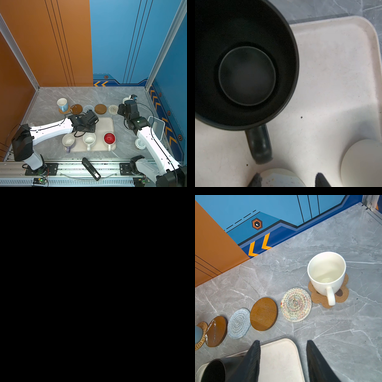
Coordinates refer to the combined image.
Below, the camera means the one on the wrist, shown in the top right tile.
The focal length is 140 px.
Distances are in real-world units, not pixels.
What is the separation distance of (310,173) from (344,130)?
0.078 meters

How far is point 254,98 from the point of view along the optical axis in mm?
177

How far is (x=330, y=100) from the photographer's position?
0.659 feet

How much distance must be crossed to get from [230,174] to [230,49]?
5.77 inches

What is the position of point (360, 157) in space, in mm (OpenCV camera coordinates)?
(94, 78, 176)

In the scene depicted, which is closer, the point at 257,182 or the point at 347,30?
the point at 257,182

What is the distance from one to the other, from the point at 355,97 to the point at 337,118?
0.042 m

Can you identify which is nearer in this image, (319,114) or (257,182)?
(257,182)

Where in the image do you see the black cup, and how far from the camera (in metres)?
(228, 56), 0.170 metres

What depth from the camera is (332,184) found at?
0.656 ft

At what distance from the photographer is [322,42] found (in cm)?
19.9

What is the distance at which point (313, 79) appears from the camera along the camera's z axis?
0.196 metres

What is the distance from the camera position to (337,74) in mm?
203

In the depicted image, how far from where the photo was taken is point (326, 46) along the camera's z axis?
0.201m

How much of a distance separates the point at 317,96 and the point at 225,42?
5.10 inches

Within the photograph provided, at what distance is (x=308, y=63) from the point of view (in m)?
0.195

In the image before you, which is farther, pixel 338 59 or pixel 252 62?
pixel 338 59

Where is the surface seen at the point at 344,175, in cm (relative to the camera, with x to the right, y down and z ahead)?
(7.9, 10.9, 18.9)
